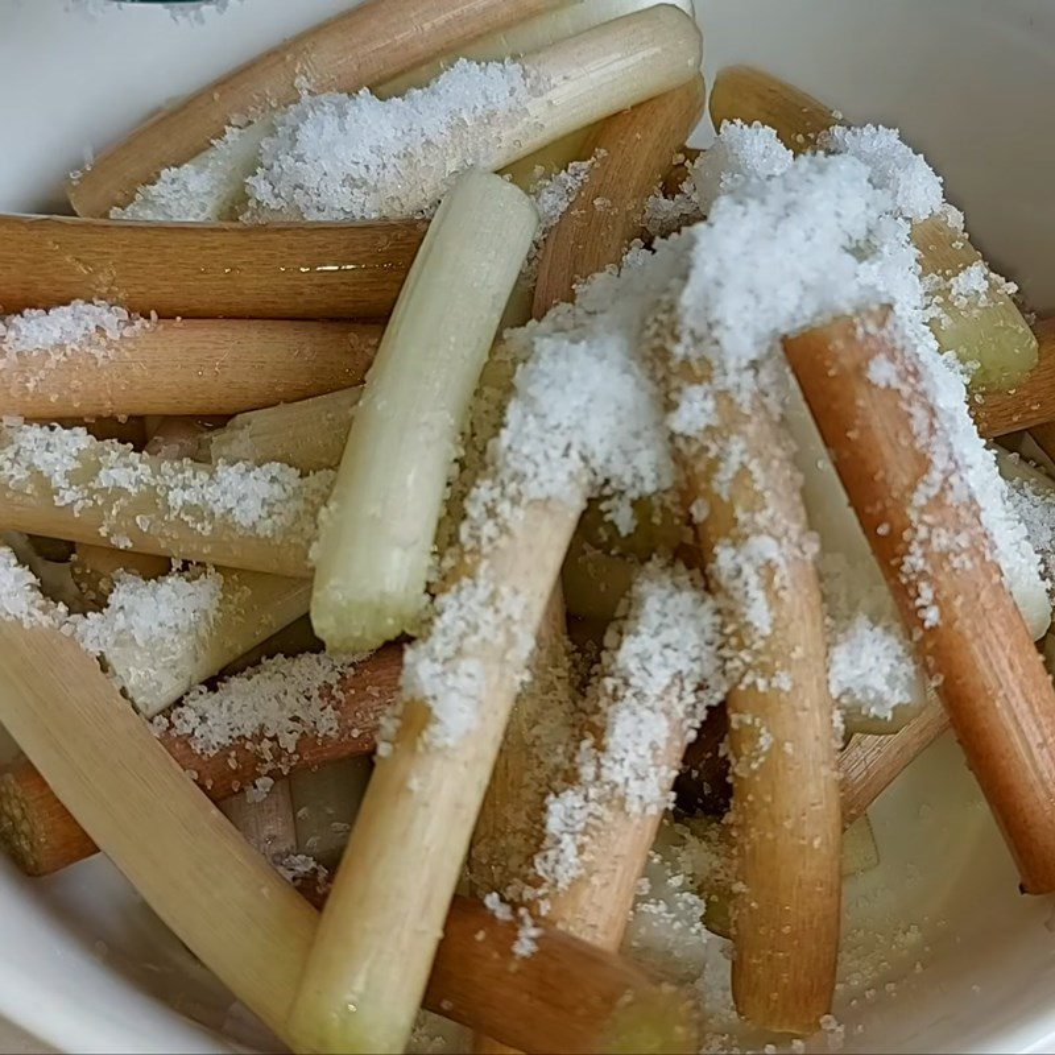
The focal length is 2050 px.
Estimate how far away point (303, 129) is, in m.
0.209
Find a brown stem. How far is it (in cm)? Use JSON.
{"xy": [616, 191], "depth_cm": 21.2}
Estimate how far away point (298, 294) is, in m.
0.202
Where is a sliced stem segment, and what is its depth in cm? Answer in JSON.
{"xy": [770, 707], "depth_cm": 17.6}
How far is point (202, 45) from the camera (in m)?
0.226
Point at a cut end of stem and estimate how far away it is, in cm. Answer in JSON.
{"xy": [364, 620], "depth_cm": 17.4}
